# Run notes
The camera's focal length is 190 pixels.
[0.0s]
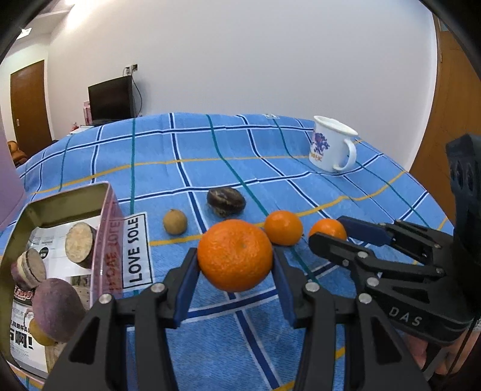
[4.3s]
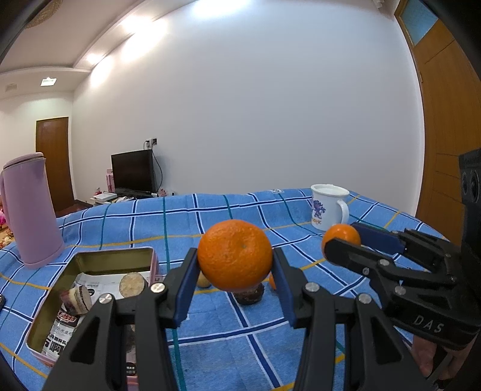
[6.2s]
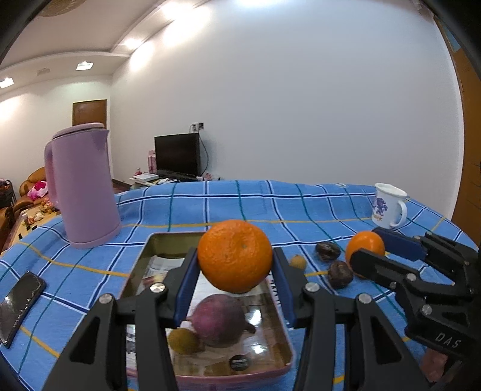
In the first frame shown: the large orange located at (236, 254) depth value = 9.6 centimetres
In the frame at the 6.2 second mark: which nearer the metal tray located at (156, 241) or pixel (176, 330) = pixel (176, 330)
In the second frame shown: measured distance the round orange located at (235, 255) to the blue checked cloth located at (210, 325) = 13.3 centimetres
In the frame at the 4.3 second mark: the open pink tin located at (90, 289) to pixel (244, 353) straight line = 23.6 centimetres
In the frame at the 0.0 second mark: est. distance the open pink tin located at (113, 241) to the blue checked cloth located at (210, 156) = 22.0 centimetres
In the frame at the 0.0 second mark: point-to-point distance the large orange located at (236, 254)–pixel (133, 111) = 179.8 centimetres
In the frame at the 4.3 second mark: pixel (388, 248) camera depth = 11.4 centimetres
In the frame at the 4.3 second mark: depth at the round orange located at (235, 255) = 9.6 centimetres
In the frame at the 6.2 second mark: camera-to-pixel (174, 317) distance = 6.3 centimetres
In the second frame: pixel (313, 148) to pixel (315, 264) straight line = 111.6 centimetres
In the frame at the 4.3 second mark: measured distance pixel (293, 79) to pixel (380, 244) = 139.1 centimetres
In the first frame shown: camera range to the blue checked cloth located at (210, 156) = 31.2 centimetres
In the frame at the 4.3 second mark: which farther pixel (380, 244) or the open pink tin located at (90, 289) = the open pink tin located at (90, 289)
